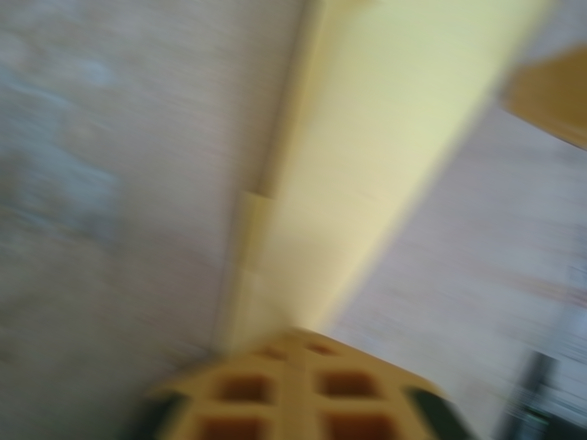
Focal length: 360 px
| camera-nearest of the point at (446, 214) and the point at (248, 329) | the point at (248, 329) |
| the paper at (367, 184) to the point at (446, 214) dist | 3.2 inches |
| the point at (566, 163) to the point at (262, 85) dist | 13.8 inches |
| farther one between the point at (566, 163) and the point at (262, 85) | the point at (566, 163) |
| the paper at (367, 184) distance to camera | 3.5 inches |
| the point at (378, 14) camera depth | 2.9 inches |
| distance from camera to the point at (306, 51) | 3.1 inches |
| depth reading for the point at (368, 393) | 2.8 inches |
